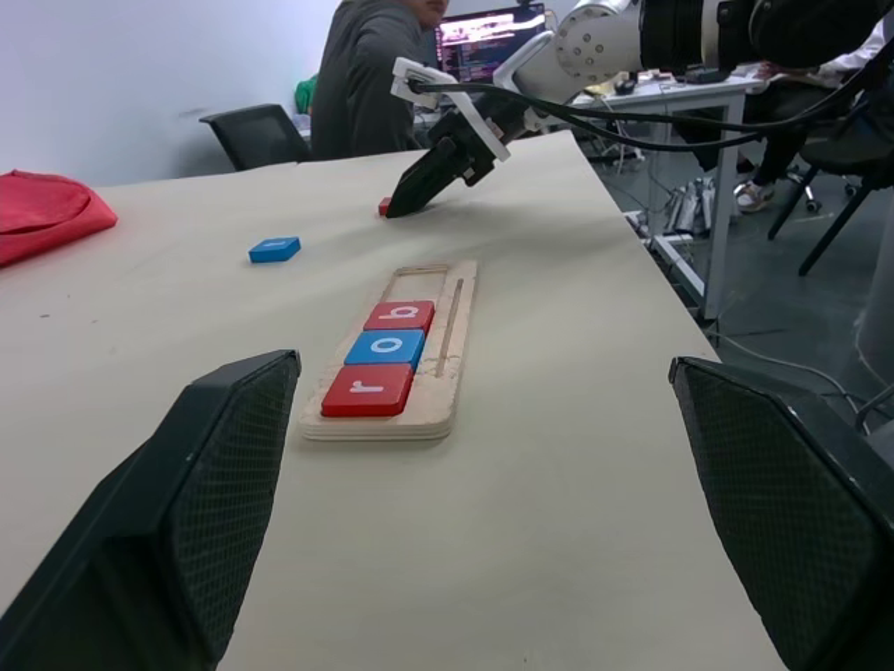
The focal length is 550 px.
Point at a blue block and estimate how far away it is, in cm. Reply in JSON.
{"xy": [274, 250], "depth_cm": 44.5}
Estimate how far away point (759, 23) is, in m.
0.332
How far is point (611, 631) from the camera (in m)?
0.144
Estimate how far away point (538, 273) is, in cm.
37.4
